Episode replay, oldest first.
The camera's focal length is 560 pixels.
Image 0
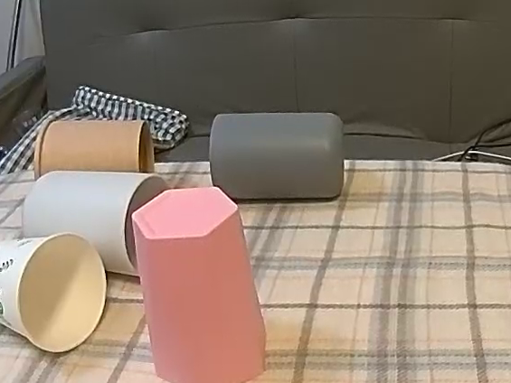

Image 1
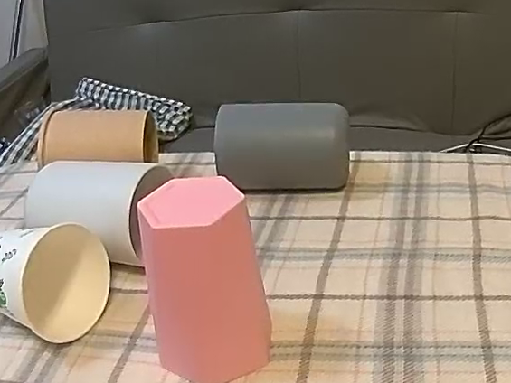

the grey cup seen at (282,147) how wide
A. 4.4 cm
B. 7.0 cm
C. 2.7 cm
B. 7.0 cm
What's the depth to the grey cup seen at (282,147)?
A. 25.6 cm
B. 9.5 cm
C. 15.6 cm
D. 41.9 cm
D. 41.9 cm
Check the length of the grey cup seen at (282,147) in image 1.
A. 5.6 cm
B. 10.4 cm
B. 10.4 cm
